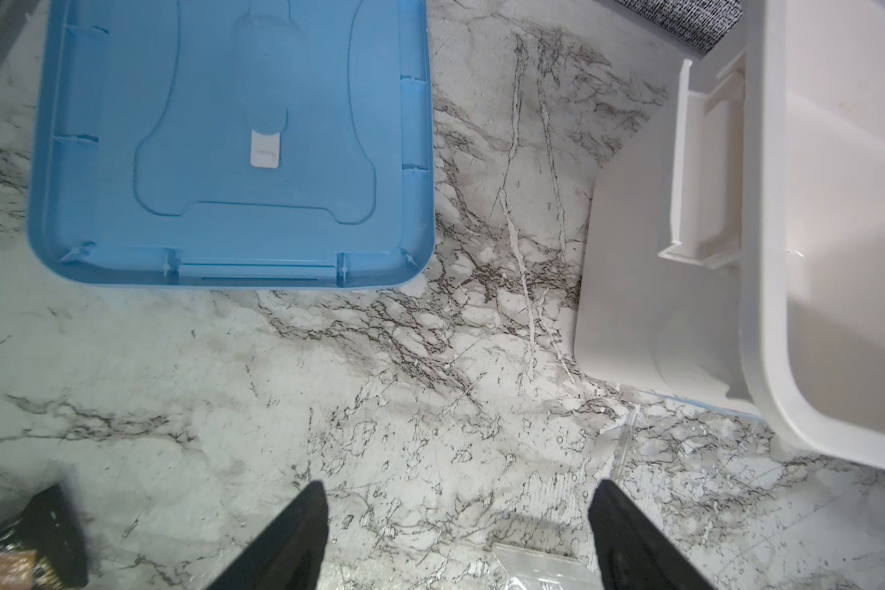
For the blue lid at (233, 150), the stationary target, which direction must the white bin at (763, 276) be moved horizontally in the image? left
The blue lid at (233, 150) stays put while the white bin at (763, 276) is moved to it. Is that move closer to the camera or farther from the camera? farther
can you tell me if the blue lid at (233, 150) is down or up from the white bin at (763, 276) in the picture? up
